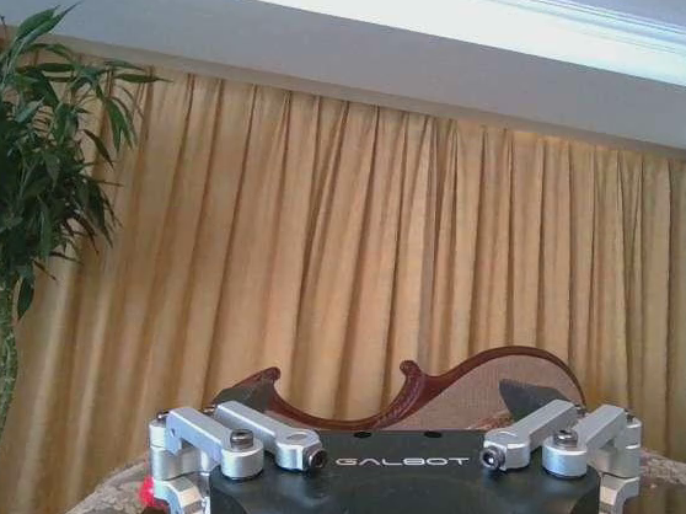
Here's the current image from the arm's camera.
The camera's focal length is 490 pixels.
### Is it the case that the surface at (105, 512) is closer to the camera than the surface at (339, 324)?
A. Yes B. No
A

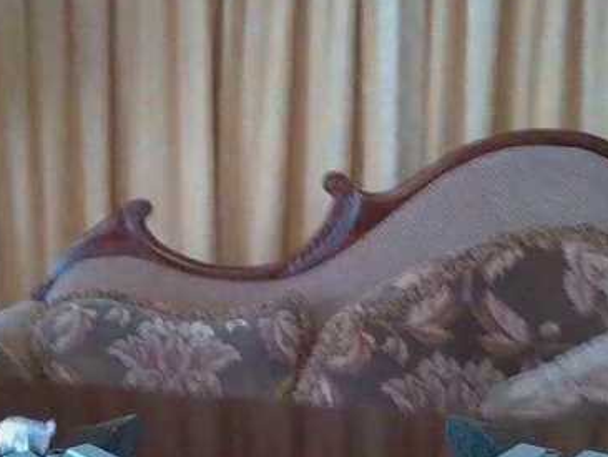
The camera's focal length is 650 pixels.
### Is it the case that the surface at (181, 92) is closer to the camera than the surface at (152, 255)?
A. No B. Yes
A

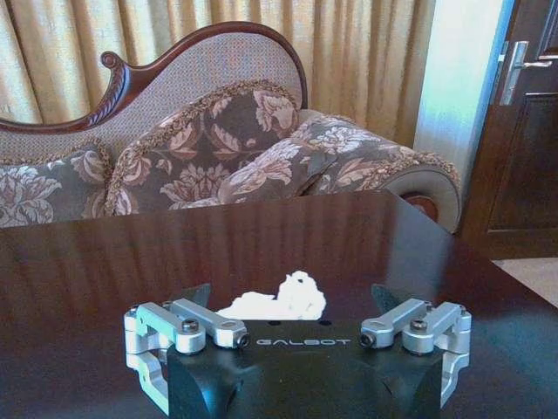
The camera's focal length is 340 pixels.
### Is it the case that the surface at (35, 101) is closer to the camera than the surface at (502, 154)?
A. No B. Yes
A

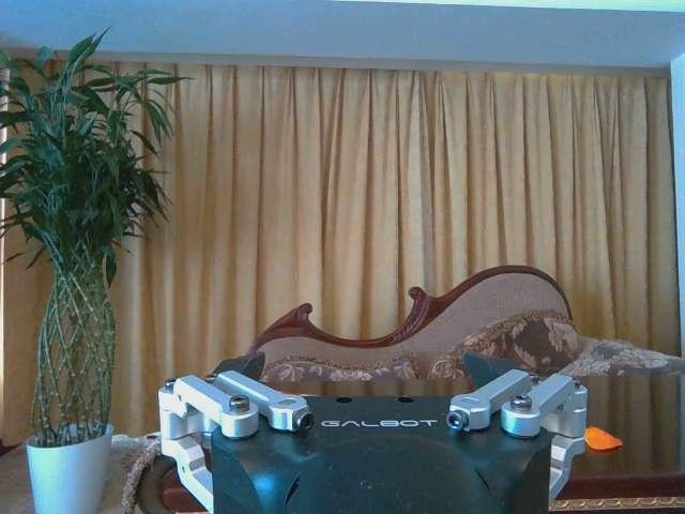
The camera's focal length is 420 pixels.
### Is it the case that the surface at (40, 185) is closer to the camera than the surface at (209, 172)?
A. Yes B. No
A

